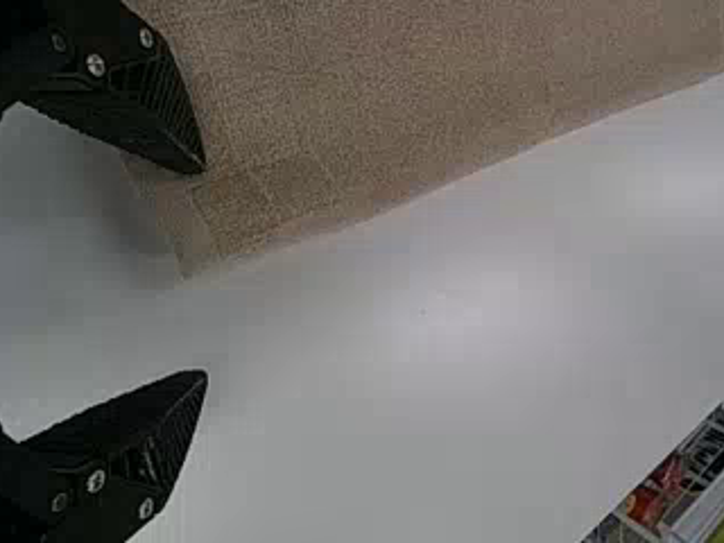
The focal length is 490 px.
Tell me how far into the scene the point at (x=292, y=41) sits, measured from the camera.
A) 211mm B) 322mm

A) 211mm

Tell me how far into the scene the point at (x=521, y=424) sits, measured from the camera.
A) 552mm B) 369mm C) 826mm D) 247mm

B) 369mm

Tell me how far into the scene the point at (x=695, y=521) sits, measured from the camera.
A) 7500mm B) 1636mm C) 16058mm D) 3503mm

B) 1636mm

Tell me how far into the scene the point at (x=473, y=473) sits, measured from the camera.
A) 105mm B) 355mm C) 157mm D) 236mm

B) 355mm

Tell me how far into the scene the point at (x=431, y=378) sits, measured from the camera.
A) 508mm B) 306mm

B) 306mm

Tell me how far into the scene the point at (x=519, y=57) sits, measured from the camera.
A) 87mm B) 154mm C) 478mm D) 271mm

D) 271mm

